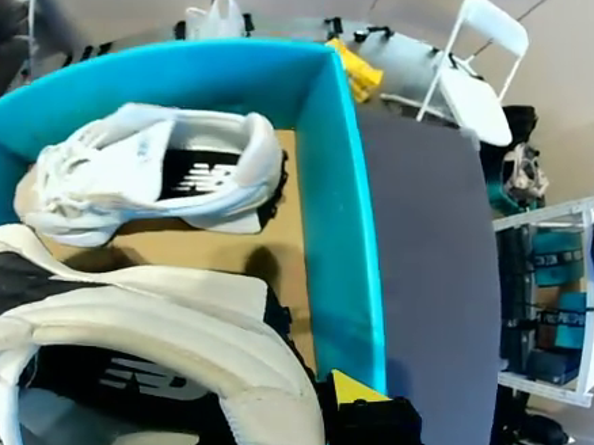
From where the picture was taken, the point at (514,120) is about 111 cm away.
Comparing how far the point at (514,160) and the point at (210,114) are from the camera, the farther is the point at (514,160).
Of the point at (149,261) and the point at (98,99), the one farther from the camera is the point at (149,261).
